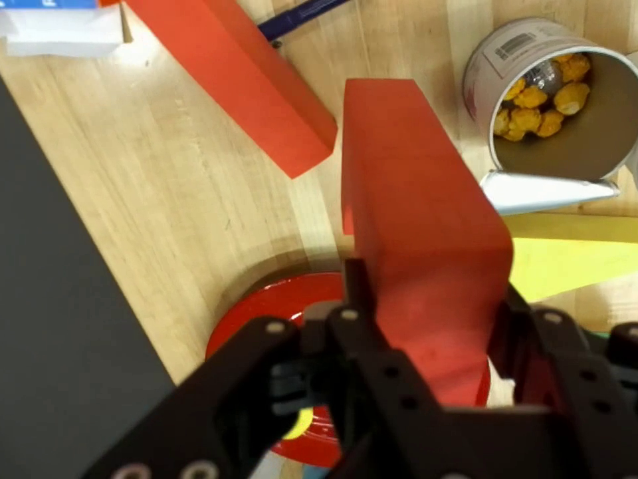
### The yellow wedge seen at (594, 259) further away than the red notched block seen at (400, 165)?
yep

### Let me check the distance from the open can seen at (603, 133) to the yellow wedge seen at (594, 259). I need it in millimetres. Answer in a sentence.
A straight line from the open can seen at (603, 133) to the yellow wedge seen at (594, 259) would be 107 mm long.

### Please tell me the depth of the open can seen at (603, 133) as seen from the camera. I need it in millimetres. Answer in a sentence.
From the lens, the open can seen at (603, 133) is about 263 mm away.

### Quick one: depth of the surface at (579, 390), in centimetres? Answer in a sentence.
The camera sees the surface at (579, 390) at a depth of 9.0 cm.

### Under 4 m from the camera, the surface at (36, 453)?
yep

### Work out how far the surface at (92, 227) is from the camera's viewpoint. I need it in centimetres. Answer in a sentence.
From where the picture was taken, the surface at (92, 227) is about 42.3 cm away.

